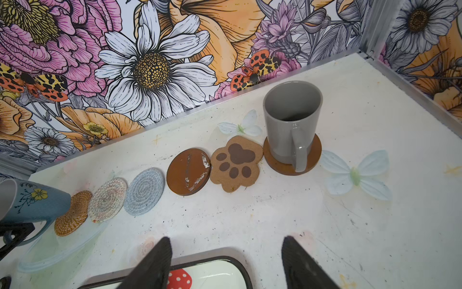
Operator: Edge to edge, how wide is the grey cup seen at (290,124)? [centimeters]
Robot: 7.7 cm
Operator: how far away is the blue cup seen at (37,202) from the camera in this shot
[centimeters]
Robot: 33.1 cm
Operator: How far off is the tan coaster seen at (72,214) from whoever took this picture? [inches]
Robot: 16.6 in
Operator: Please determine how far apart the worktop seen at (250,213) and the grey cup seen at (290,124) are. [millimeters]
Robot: 164 mm
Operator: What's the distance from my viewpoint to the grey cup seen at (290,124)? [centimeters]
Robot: 22.0 cm
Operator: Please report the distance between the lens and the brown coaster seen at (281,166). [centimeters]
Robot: 31.5 cm
